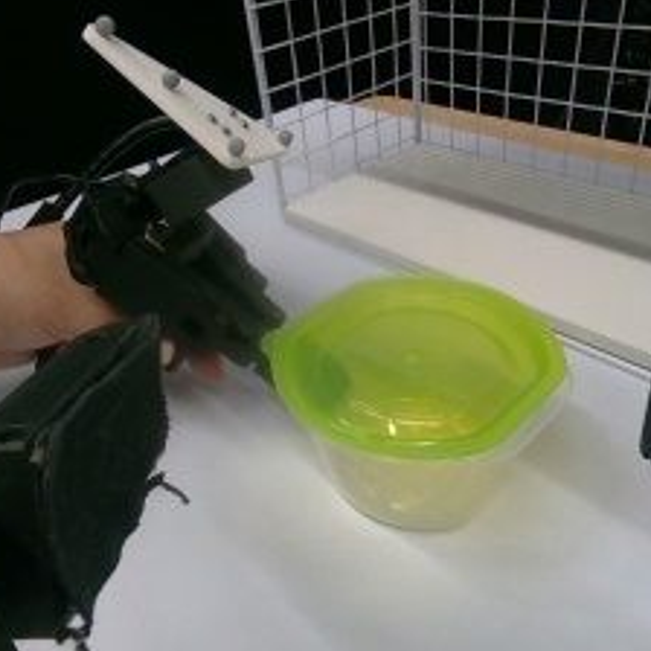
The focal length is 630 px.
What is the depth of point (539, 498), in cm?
25.5
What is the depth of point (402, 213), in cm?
43.9
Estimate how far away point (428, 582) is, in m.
0.229
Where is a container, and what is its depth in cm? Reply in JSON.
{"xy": [422, 370], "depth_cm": 24.9}
